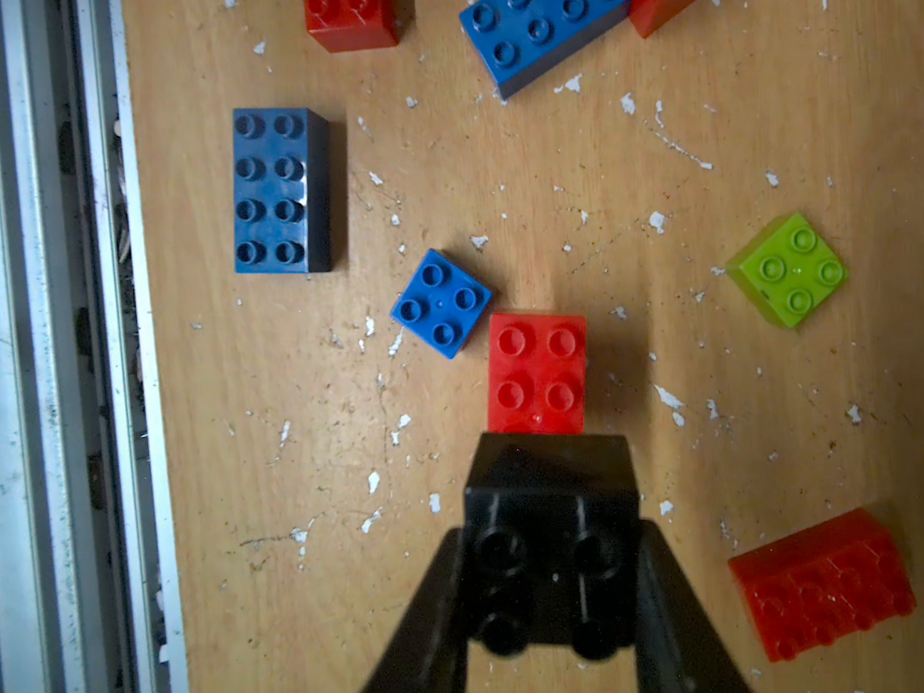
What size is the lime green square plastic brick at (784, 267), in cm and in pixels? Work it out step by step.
Actual span ~ 3.4 cm
Opposite edges: (756, 235), (817, 305)
Span in pixels = sqrt((817 - 756)**2 + (305 - 235)**2) = 93 px
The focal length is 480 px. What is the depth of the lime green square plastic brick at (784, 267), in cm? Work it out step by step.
Distance from the camera = focal length * actual span / span in pixels = 480 * 3.4 / 93 = 17.5 cm
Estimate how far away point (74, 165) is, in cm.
23.7
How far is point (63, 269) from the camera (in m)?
0.226
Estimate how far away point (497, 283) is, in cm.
21.1
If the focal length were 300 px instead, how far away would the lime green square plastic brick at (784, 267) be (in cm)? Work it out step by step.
Distance from the camera = focal length * actual span / span in pixels = 300 * 3.4 / 93 = 11.0 cm
